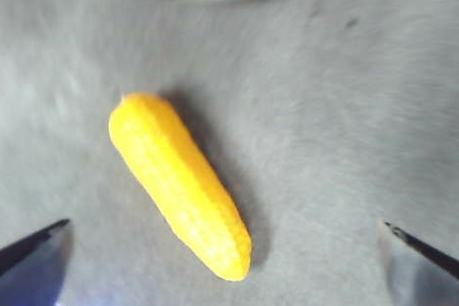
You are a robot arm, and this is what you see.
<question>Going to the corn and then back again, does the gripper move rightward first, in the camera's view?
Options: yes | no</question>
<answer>no</answer>
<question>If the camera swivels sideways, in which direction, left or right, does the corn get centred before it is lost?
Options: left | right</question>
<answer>left</answer>
